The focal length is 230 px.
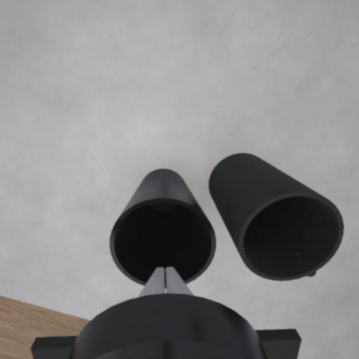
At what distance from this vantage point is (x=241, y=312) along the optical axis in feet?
1.02

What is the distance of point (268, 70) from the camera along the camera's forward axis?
0.21m

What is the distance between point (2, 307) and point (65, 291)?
1122 millimetres

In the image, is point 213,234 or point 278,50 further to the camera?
point 278,50

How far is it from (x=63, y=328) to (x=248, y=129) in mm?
1339

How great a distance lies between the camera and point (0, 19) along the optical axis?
0.18 meters

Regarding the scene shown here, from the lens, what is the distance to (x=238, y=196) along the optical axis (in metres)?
0.17

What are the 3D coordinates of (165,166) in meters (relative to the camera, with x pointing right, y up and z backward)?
(-0.016, 0.013, -0.237)

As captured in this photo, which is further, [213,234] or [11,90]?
[11,90]

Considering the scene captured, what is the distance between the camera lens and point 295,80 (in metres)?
0.22

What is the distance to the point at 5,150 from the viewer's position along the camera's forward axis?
22.0 cm

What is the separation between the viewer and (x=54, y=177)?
233 mm

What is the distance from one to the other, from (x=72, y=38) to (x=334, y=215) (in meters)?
0.24

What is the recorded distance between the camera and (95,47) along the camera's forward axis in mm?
197

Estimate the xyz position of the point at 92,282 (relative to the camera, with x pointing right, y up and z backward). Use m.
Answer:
(-0.110, -0.129, -0.280)

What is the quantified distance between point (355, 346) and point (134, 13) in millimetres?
502
